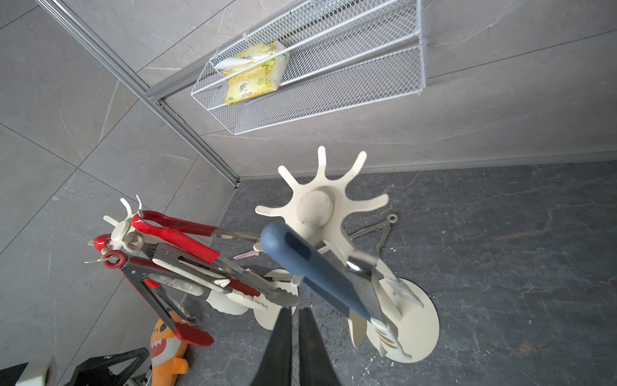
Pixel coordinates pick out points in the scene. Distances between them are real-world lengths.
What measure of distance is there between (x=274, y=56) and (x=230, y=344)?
63.0 centimetres

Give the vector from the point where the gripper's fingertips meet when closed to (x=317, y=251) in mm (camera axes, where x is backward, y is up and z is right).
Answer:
(-67, 10, 14)

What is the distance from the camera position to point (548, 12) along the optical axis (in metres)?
0.298

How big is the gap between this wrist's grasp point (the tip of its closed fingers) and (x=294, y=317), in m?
0.492

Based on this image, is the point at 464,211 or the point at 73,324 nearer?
the point at 464,211

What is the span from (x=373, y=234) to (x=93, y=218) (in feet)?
2.504

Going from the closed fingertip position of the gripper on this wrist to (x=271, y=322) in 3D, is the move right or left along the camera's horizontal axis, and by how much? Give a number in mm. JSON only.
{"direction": "left", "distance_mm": 66}

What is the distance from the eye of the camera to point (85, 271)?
1.927 ft

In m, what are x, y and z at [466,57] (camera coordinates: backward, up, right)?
(-0.369, 0.217, 0.291)

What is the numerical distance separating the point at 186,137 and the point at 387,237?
747 mm

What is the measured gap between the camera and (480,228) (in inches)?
17.46

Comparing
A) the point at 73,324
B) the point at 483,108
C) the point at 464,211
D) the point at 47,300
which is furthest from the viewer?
the point at 73,324

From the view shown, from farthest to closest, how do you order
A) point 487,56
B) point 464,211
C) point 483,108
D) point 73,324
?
point 73,324
point 464,211
point 483,108
point 487,56

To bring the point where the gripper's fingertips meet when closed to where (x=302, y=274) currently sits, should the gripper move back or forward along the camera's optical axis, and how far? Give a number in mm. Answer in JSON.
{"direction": "forward", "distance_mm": 58}

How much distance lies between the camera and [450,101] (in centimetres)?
43.4

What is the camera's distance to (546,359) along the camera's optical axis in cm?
32.2

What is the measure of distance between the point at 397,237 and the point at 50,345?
887 millimetres

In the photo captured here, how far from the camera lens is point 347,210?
0.187m

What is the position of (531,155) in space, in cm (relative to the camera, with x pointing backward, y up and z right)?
(-46.3, 7.5, 50.4)

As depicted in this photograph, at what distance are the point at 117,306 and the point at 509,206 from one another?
103.5 centimetres

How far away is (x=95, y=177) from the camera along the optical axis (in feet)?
1.983

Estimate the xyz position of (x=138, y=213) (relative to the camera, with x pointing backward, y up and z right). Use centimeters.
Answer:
(-27.0, -2.3, -19.8)

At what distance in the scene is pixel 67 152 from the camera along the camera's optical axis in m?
0.557

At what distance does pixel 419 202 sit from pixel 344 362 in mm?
546

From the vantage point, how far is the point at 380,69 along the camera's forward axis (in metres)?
0.384

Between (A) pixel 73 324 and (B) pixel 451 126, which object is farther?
(A) pixel 73 324

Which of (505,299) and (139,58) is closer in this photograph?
(505,299)
